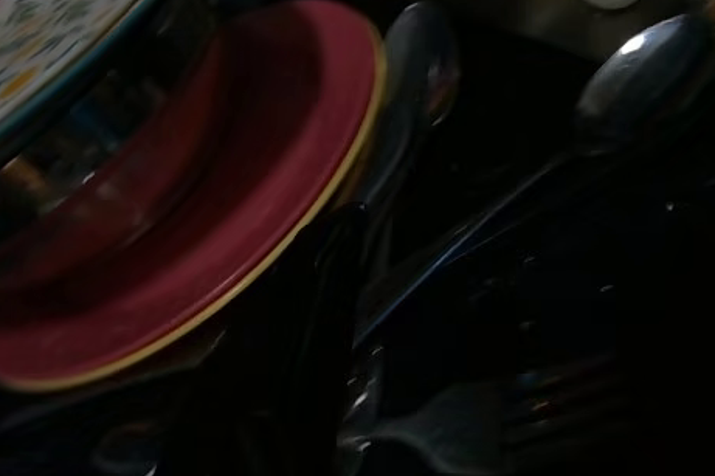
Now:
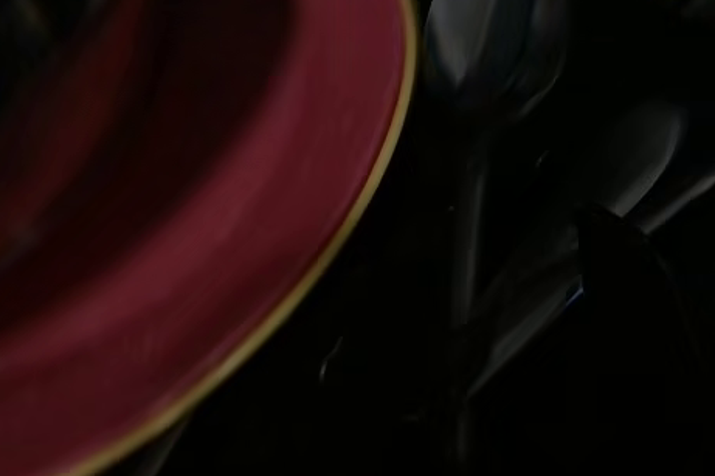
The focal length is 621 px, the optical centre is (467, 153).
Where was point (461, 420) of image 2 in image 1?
on the gripper
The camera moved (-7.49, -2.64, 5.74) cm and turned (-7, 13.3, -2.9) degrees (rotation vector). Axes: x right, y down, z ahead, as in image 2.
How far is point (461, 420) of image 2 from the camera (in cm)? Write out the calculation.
Match in image 1: it moves with the camera, so can't triangulate
Depth by eye ~ 7.2 cm
